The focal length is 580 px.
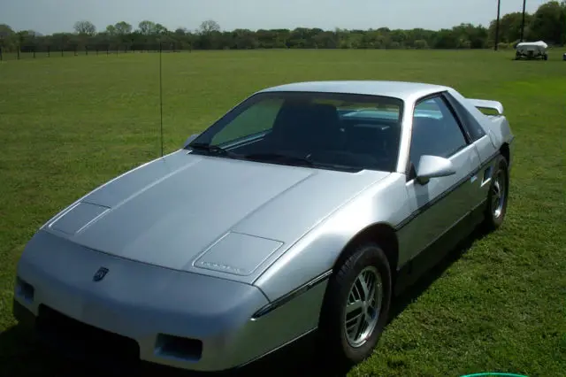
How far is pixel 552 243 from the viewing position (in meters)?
4.94

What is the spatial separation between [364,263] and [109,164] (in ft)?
20.2

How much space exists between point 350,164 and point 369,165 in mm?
113

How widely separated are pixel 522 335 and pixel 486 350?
304mm

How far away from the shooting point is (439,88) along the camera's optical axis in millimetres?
4484

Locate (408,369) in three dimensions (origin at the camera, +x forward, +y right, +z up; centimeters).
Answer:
(300, 65, -94)

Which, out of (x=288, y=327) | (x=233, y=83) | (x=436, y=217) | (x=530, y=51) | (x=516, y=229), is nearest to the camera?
(x=288, y=327)

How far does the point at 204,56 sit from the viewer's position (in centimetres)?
6112

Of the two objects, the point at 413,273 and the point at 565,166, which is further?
the point at 565,166

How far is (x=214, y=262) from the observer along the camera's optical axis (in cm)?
248

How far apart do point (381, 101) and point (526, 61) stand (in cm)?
4803

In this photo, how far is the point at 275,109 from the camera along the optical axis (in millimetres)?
4262

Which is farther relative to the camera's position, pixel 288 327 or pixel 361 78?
pixel 361 78

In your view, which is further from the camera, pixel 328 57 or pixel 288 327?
pixel 328 57

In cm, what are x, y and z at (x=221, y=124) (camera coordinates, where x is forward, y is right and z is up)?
(423, -45, 47)

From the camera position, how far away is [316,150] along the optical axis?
3660 millimetres

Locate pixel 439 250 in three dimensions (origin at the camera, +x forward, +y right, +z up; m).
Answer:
(3.81, 1.03, -0.40)

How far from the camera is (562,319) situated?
3566 millimetres

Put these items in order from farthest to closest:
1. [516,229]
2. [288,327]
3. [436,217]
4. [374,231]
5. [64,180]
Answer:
1. [64,180]
2. [516,229]
3. [436,217]
4. [374,231]
5. [288,327]

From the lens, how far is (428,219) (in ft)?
11.6

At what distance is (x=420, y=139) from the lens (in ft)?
12.4

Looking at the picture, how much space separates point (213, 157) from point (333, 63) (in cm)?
3936

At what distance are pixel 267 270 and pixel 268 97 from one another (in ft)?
7.00
